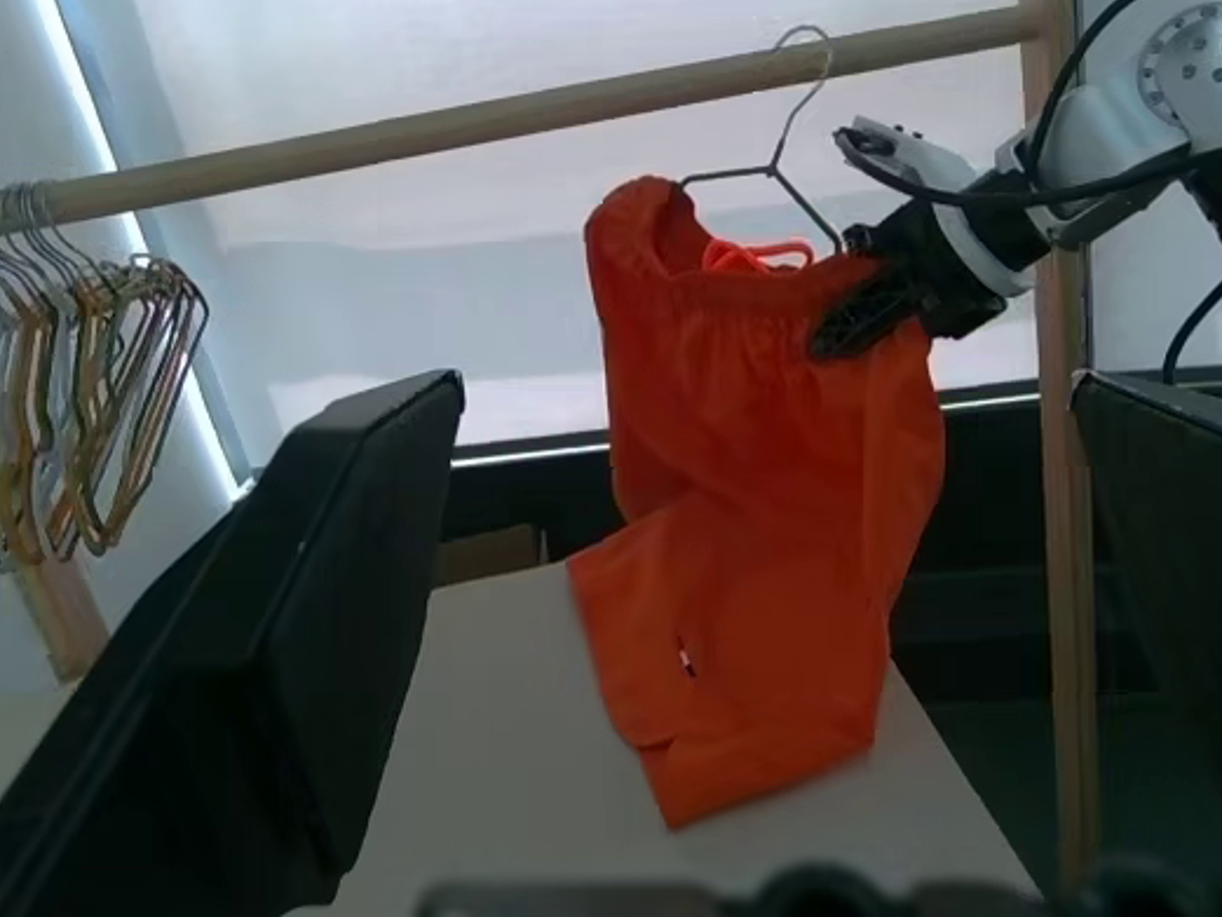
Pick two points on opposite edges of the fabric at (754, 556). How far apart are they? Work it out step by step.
True span ≈ 27.9 cm
Edge pixels: (743, 801), (769, 270)
Span in pixels = √((769 − 743)² + (801 − 270)²) = 532 px
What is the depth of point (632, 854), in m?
0.438
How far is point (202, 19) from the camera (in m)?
1.056
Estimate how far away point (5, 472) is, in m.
0.579
